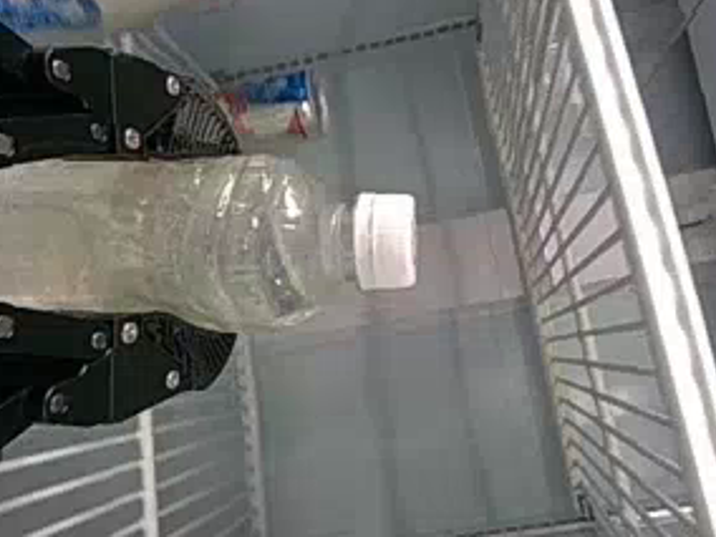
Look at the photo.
Question: If the white cap seen at <384, 213> had been mistakenly moved to exactly where the white-capped bottle seen at <215, 240> is, which way would it need to go back in the image, right or left?
A) right
B) left
Answer: A

Question: If a plate must go to the left of both the white-capped bottle seen at <215, 240> and the white cap seen at <384, 213> in the image, which one must it go beside, the white cap seen at <384, 213> or the white-capped bottle seen at <215, 240>?
A) the white-capped bottle
B) the white cap
Answer: A

